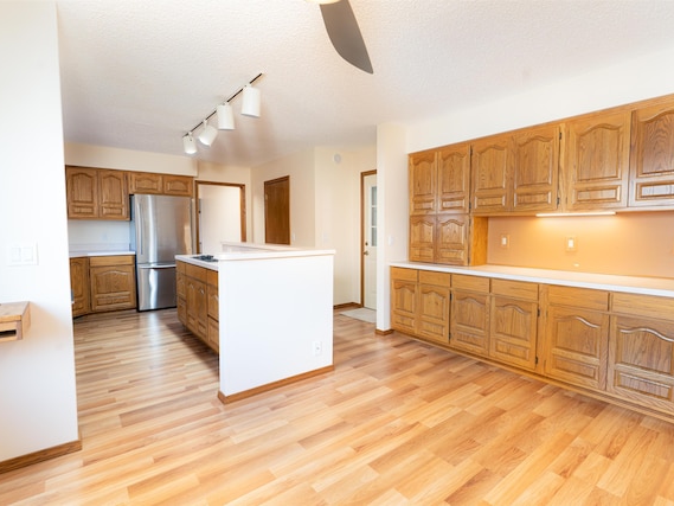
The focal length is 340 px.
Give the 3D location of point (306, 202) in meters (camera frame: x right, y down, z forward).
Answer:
(-0.46, -0.76, 5.13)

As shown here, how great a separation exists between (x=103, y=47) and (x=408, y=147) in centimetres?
291

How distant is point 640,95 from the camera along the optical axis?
237 cm

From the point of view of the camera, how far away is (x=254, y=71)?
257 cm

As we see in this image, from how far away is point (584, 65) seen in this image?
2479 mm

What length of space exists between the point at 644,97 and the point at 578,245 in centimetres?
119

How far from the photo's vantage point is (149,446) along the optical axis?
1987mm

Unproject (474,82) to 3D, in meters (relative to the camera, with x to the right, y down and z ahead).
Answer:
(1.11, -1.37, 2.75)

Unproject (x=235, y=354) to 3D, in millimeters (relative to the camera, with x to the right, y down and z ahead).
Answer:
(-729, 730, 2484)

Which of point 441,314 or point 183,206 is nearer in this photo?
point 441,314

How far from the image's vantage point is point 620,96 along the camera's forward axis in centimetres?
246

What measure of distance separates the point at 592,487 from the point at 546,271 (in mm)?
1858

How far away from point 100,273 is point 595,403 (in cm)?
582

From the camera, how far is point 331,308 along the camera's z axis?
3.02 meters

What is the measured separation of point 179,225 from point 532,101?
16.2 ft

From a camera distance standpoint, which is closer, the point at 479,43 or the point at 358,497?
the point at 358,497

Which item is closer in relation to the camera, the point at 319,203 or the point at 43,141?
the point at 43,141

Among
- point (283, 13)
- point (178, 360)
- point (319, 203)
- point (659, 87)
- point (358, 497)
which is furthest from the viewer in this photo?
point (319, 203)

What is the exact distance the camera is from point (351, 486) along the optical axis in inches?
65.6

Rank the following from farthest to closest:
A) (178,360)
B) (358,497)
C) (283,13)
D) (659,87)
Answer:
1. (178,360)
2. (659,87)
3. (283,13)
4. (358,497)

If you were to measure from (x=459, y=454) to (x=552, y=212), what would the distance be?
206 centimetres

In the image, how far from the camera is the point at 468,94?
3.00m

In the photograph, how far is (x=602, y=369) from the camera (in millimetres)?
2382
